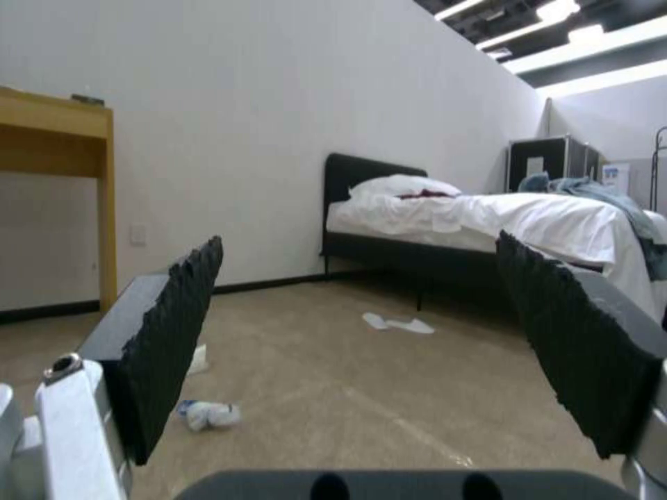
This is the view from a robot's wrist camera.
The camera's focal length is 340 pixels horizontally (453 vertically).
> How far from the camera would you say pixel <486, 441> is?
97.4 cm.
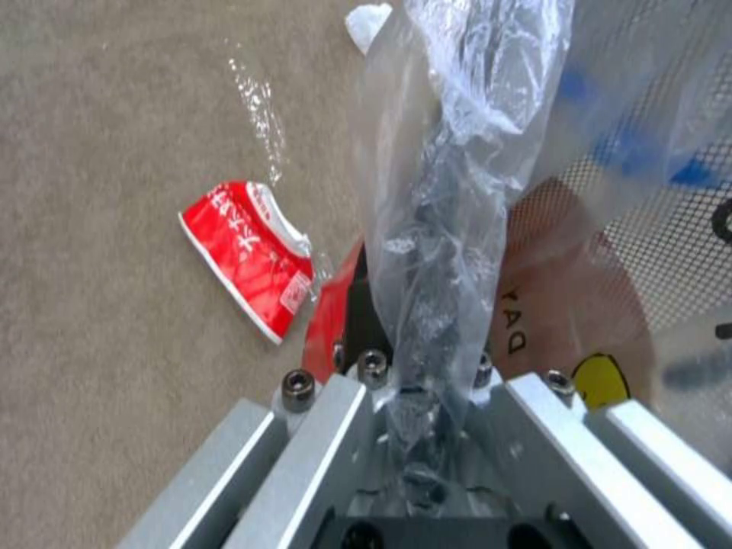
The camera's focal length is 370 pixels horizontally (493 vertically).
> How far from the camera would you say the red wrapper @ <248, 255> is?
44.9 cm.
